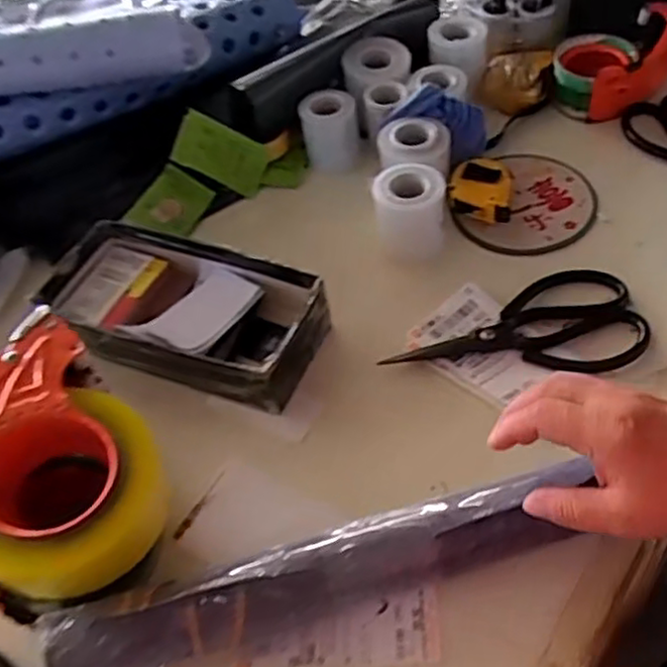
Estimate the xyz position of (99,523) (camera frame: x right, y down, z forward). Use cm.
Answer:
(-13.7, 11.3, 42.6)

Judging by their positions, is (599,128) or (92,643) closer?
(92,643)

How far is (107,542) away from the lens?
1.406 feet

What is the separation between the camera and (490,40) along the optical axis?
745 mm

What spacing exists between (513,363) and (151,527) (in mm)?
290

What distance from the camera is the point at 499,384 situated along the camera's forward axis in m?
0.53

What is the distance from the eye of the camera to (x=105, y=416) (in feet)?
1.50

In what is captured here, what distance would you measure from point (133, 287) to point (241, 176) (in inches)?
6.67

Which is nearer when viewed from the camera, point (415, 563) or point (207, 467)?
point (415, 563)

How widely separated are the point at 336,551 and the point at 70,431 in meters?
0.18

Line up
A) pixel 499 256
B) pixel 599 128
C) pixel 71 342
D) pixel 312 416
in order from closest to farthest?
pixel 71 342, pixel 312 416, pixel 499 256, pixel 599 128

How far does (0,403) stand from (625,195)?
0.54 m

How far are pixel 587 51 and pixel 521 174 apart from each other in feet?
0.54

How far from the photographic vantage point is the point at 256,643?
43.3 centimetres

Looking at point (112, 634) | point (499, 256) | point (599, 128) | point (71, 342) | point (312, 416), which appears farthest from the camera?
point (599, 128)

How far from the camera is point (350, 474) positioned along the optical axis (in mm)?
511

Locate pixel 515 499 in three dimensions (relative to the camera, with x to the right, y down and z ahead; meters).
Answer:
(0.113, 0.104, 0.423)

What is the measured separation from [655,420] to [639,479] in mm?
33

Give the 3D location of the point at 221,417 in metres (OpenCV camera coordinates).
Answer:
(-0.085, 0.066, 0.557)

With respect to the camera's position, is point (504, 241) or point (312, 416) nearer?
point (312, 416)

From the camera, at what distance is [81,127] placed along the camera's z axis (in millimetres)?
729

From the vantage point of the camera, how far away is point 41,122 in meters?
0.71

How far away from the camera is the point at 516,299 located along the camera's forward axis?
57.5 cm
